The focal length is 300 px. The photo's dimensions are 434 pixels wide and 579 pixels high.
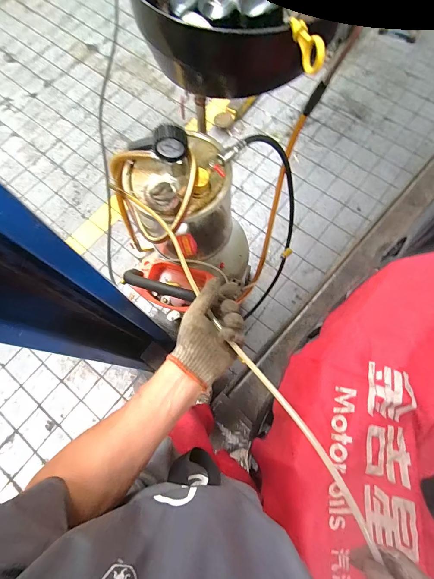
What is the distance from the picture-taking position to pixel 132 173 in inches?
26.59

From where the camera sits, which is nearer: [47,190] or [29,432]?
[29,432]

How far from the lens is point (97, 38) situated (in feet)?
6.571

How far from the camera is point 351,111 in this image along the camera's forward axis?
70.08 inches

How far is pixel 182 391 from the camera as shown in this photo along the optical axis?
0.411m

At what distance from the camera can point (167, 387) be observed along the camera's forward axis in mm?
408

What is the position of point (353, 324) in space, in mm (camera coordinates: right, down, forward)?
(347, 89, 750)

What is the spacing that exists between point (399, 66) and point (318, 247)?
1.097 meters

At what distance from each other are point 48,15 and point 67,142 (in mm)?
868

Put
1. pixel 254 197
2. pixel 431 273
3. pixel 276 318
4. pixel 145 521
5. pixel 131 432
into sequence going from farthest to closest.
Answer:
pixel 254 197 → pixel 276 318 → pixel 431 273 → pixel 131 432 → pixel 145 521

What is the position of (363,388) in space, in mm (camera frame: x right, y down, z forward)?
(326, 220, 657)

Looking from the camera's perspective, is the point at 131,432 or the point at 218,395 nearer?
the point at 131,432

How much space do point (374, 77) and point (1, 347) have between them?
8.768ft

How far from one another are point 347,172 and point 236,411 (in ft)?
4.845

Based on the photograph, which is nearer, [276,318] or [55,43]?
[276,318]

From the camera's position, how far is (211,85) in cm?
56.3

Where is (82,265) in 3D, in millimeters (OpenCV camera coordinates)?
(-255, -46, 559)

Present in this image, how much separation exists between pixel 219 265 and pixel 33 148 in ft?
6.077

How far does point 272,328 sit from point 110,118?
1.749 m

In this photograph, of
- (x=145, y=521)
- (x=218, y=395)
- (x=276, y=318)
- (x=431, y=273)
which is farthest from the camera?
(x=276, y=318)

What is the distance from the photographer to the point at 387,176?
1.687 m

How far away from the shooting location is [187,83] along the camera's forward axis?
57.4 cm

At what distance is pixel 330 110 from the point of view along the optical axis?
5.876 ft
